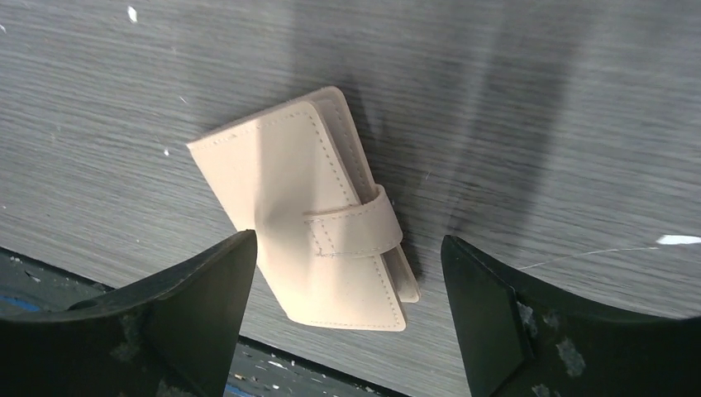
the spot at pixel [71, 299]-the spot at pixel [237, 292] closer to camera:
spot at pixel [237, 292]
closest to lens, the spot at pixel [107, 27] or the spot at pixel [149, 162]:
spot at pixel [107, 27]
the spot at pixel [455, 107] depth from viewpoint (cm):
12.9
the spot at pixel [407, 342] observed depth (cm):
19.8
3D dist the spot at pixel [107, 27] to the spot at pixel [71, 299] (cm):
24.1
camera range to the spot at pixel [570, 250] (cm):
14.3
